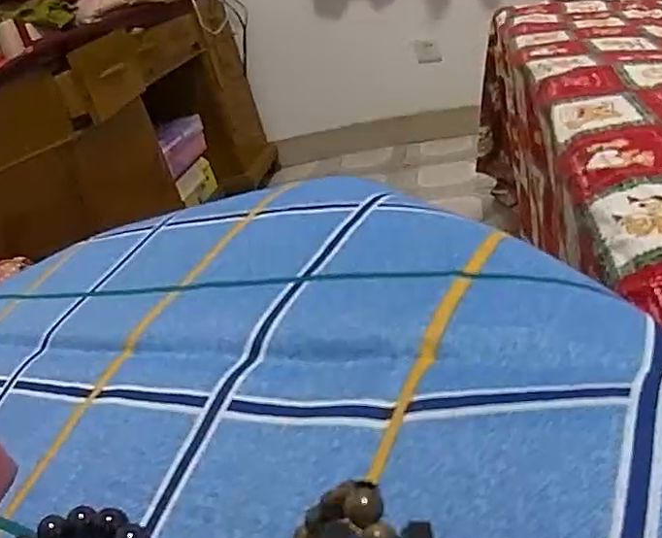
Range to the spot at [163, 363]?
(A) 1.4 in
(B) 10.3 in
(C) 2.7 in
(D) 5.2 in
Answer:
(B)
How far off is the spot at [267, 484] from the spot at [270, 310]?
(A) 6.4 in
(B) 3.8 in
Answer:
(B)
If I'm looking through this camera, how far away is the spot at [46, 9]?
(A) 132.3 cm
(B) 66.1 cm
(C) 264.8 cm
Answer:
(A)
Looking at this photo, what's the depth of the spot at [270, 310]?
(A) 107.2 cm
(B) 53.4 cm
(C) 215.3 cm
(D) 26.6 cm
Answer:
(D)
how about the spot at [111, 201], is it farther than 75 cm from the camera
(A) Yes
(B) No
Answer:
(A)
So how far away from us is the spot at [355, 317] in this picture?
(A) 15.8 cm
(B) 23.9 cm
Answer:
(B)
